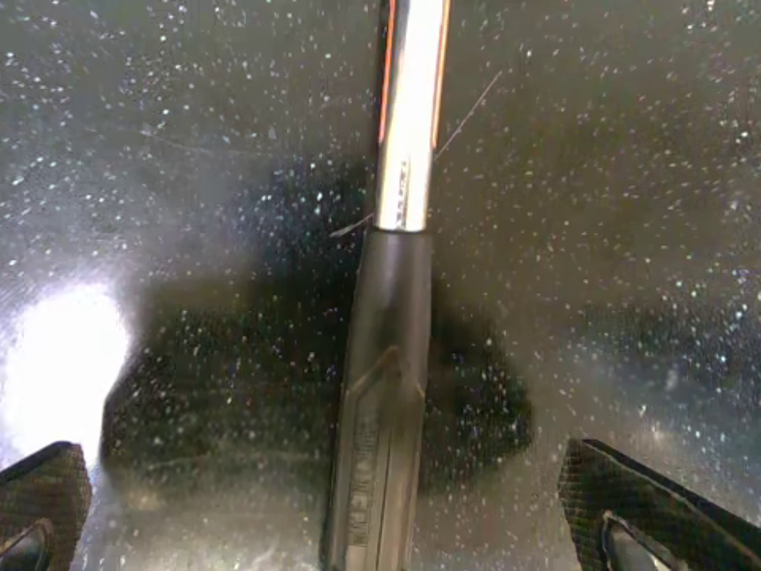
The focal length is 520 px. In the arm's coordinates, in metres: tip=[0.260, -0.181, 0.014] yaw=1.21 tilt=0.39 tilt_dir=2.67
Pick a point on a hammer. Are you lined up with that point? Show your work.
Hammer: at (392, 319)
Spot straight below the gripper: (325, 428)
Gap right in the picture ≈ 0.012 m
Gap up in the picture ≈ 0.025 m
Picture right, in the arm's axes = (cos(yaw), sin(yaw)) = (cos(1.21), sin(1.21)) = (0.353, 0.936)
Picture up, in the arm's axes = (-sin(yaw), cos(yaw)) = (-0.936, 0.353)
Move = gap right · picture right + gap up · picture up = 0.012 · (0.353, 0.936) + 0.025 · (-0.936, 0.353) = (-0.019, 0.020) m
Goal = tip + move = (0.260, -0.181) + (-0.019, 0.020) = (0.241, -0.161) m
Distance to move = √((-0.019)² + 0.020²) = 0.028 m
Lined up (within 0.02 m)? 0.028 ≥ 0.02, so no
